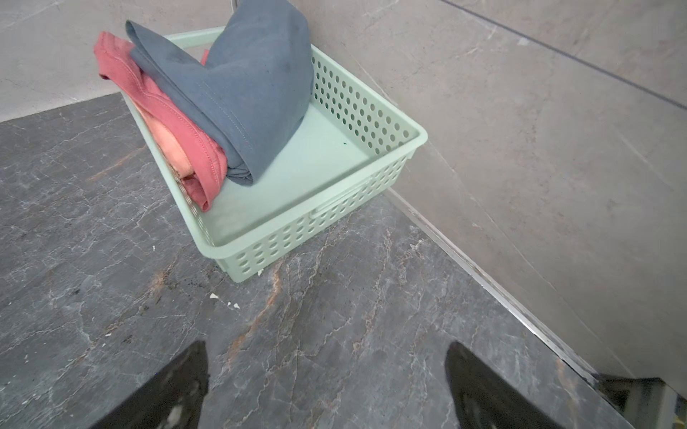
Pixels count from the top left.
Please tell me the depth of the point at (535, 143) as seen from the camera. In centimetres, please.
roughly 22.6 cm
Please tell me the depth of the point at (544, 145) as seen from the camera. In centimetres, please.
roughly 22.2 cm
The point at (448, 98) is how far from the camera? In centimetres, please.
roughly 26.8 cm
What depth would a depth sensor at the camera report for the point at (450, 152)? In centimetres, please.
roughly 29.4 cm
What's the distance to the point at (574, 39) from the camera position? In centimetres, please.
roughly 18.1 cm
Depth to the point at (222, 103), please. In centimetres, please.
roughly 24.2 cm
Please tell me the depth of the point at (234, 360) as seen from the camera. In centimetres, please.
roughly 20.8 cm
